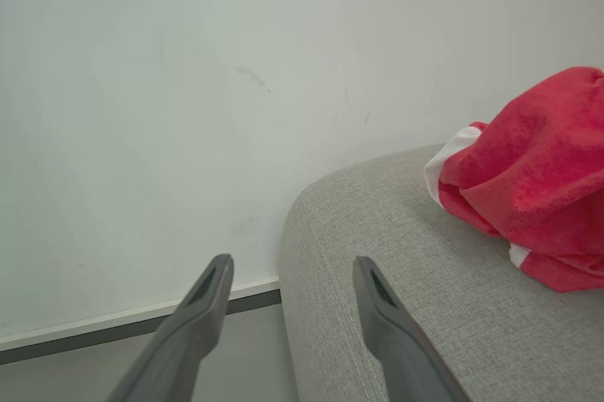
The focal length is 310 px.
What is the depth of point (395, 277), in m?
0.206
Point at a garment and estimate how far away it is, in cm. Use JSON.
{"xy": [568, 178], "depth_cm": 13.4}
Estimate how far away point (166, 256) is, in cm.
53.5
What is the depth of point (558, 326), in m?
0.147
